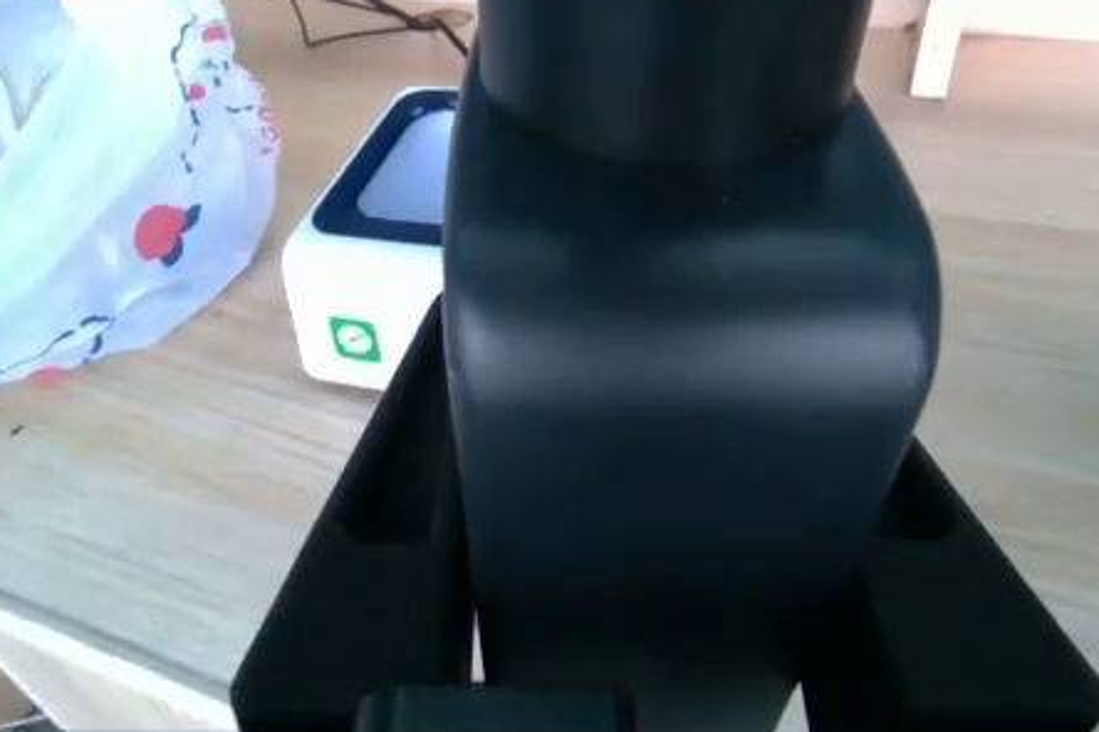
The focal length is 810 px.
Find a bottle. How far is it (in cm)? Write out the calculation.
Position in the image: (694, 260)
Edge pixels: (446, 314), (939, 314)
Apparent size = 939 - 446 = 493 px
Real size ≈ 3.7 cm
Depth = focal length * real size / apparent size = 810 * 3.7 / 493 = 6.1 cm
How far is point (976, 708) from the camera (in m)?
0.067
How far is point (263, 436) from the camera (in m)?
0.275
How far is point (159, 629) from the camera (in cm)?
22.3
